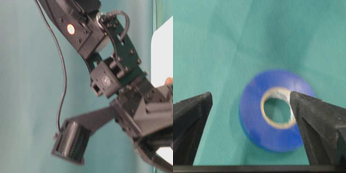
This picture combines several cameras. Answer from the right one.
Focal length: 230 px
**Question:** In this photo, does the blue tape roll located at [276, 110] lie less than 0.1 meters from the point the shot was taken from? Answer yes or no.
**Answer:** no

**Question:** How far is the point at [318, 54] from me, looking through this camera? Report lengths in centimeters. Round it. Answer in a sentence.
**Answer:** The point at [318, 54] sits 26 centimeters from the camera.

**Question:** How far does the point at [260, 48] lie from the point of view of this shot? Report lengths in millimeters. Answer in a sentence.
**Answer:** Seen from the camera, the point at [260, 48] lies at a depth of 251 millimeters.

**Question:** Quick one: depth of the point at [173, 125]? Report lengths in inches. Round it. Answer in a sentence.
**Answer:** The point at [173, 125] lies at roughly 4 inches from the camera.

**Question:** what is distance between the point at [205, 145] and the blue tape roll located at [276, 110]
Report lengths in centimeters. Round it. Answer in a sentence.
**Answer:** The real-world distance between the point at [205, 145] and the blue tape roll located at [276, 110] is approximately 7 centimeters.

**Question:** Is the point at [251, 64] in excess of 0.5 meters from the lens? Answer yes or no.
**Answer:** no

